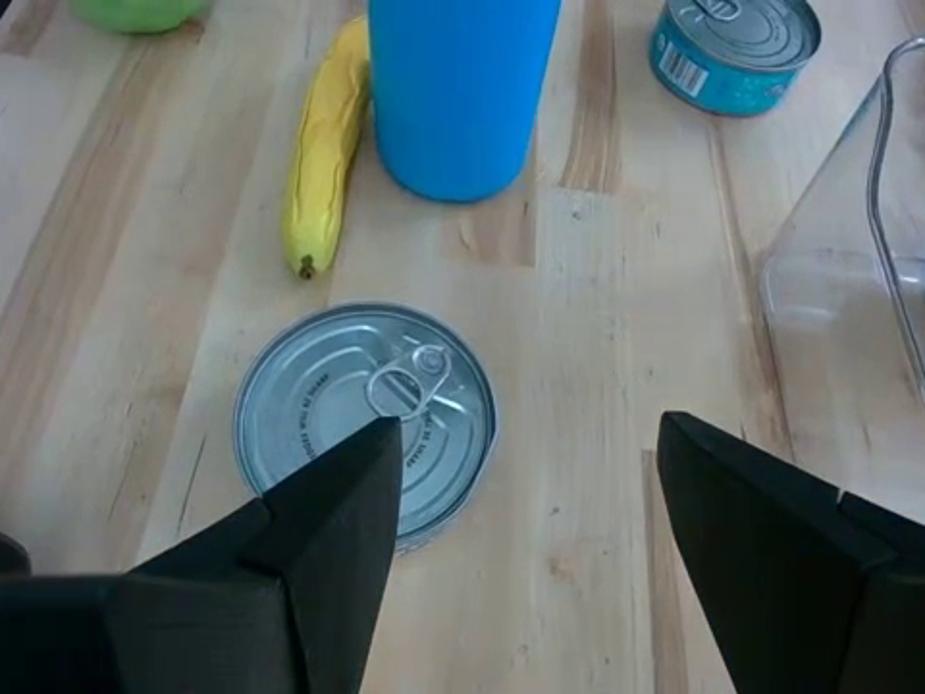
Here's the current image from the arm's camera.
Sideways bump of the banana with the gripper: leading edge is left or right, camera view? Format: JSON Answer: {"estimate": "left"}
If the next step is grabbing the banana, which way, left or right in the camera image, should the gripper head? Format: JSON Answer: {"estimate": "left"}
